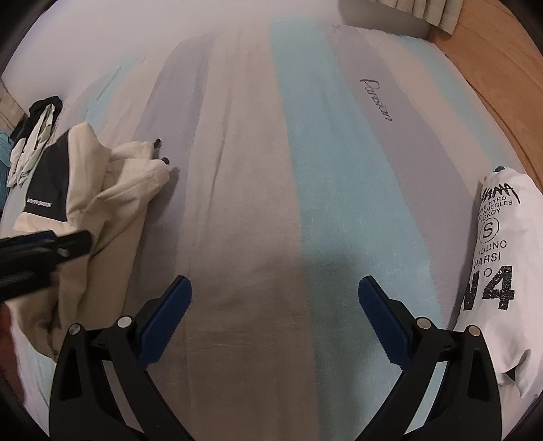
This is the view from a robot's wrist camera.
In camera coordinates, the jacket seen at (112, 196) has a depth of 183 mm.
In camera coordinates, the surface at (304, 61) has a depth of 369 mm.
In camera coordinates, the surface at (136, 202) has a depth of 201 mm.
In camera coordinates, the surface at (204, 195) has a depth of 225 mm.
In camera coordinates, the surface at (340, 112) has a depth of 292 mm.
